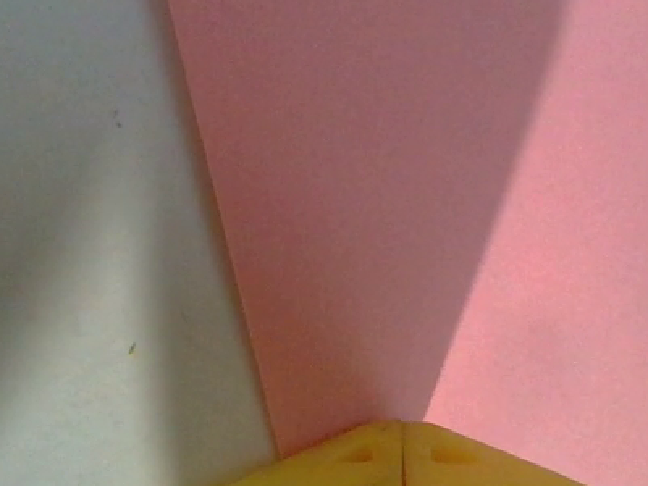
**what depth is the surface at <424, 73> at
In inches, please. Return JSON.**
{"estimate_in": 3.5}

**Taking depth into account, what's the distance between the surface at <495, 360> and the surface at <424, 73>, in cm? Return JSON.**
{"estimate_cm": 5.0}

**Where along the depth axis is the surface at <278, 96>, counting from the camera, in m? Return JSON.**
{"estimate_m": 0.077}

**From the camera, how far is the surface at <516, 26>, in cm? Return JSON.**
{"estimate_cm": 9.8}

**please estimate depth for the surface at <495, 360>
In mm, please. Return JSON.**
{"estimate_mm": 107}

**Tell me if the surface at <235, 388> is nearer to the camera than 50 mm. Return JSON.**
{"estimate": false}

